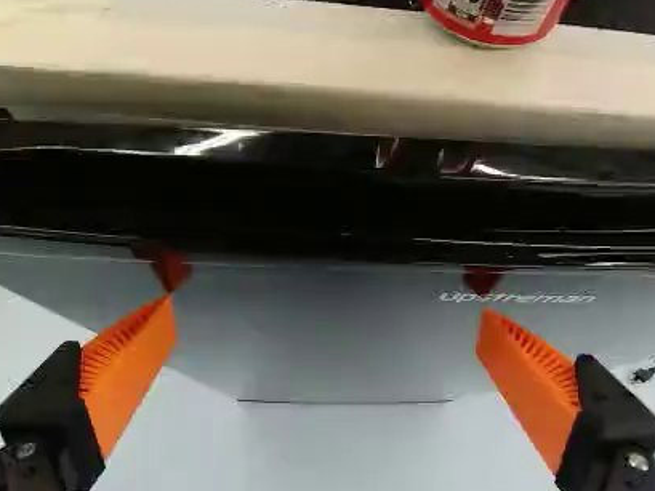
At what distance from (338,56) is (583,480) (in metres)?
0.157

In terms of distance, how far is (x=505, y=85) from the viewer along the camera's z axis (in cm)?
13.7

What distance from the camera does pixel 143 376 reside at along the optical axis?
0.151 meters

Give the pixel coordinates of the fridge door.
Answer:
(332, 309)

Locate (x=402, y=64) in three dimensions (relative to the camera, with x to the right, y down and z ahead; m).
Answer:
(0.028, -0.067, 0.139)

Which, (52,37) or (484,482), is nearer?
(52,37)

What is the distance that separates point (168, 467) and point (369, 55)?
84.2cm

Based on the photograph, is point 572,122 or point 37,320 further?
point 37,320

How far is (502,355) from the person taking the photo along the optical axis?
0.162m

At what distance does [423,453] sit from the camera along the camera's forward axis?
2.592ft

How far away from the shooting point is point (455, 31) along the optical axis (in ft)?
0.466

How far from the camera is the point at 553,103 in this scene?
13.4cm

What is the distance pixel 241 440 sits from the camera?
772 millimetres

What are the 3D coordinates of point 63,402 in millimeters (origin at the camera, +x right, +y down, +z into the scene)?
(-79, 47, 117)

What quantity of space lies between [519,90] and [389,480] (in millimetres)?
816

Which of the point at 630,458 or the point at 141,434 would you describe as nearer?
the point at 630,458

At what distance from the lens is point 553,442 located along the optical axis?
0.125 metres

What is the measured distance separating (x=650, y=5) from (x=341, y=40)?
15.5 centimetres
